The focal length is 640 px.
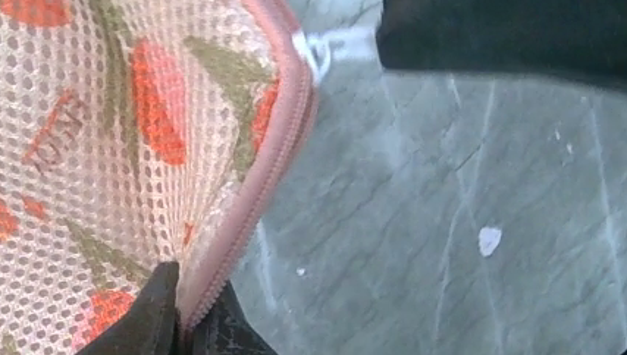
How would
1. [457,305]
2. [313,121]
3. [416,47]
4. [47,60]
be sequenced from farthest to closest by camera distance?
[457,305]
[313,121]
[47,60]
[416,47]

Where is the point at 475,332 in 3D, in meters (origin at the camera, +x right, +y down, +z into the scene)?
(0.057, 0.056, 0.236)

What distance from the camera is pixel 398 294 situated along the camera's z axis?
22.5 centimetres

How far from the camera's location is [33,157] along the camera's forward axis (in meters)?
0.137

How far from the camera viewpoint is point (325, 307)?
0.713 ft

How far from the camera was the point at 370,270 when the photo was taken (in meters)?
0.221

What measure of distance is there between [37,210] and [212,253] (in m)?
0.053

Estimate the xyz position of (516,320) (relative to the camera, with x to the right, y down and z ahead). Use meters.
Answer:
(0.073, 0.052, 0.240)

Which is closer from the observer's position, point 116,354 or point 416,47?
point 116,354

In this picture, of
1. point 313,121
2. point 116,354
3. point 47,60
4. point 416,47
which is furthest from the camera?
point 313,121

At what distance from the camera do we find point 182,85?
0.139 metres

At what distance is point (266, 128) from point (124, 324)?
0.044m

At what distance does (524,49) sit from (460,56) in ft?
0.033

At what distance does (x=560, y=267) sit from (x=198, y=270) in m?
0.170

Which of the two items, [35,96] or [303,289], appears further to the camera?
[303,289]

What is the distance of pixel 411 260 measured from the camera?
0.739 ft

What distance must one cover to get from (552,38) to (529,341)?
0.544 ft

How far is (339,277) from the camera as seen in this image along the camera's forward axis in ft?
0.715

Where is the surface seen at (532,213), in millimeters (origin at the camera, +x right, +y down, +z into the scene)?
(77, 13, 237)

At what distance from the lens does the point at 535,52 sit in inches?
4.24

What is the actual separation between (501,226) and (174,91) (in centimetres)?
14.0

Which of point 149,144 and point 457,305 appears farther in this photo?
point 457,305

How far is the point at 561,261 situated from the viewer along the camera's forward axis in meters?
0.243
